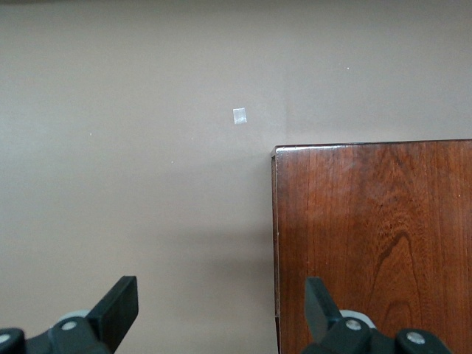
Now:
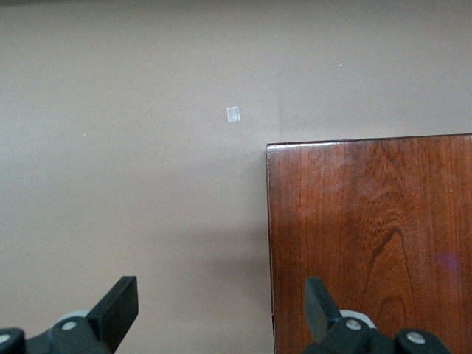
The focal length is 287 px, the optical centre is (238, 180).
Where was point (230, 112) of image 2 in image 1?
[236, 113]
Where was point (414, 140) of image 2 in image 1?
[423, 144]
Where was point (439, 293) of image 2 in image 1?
[445, 298]
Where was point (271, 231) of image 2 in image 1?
[279, 233]
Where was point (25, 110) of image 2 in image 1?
[32, 109]
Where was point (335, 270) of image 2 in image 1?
[342, 273]
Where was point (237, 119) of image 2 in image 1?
[244, 120]
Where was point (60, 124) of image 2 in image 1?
[67, 122]
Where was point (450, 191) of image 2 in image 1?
[458, 196]
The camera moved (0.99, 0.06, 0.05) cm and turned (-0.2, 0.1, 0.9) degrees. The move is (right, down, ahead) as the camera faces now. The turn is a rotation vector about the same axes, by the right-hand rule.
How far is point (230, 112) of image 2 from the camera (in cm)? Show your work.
Same point in image 1: (236, 113)
Lens distortion: small
With the camera's turn undone = (236, 113) rotated by (0.2, -0.1, -0.9) degrees = (234, 112)
Shift in x = 234 - 230 = 4 px, too small to triangulate
Depth: about 56.8 cm
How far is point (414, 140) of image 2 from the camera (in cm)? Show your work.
Same point in image 1: (423, 144)
Lens distortion: small
With the camera's turn undone = (423, 144) rotated by (0.2, -0.1, -0.9) degrees = (422, 140)
Shift in x = 422 - 414 = 8 px, too small to triangulate
Depth: about 34.9 cm
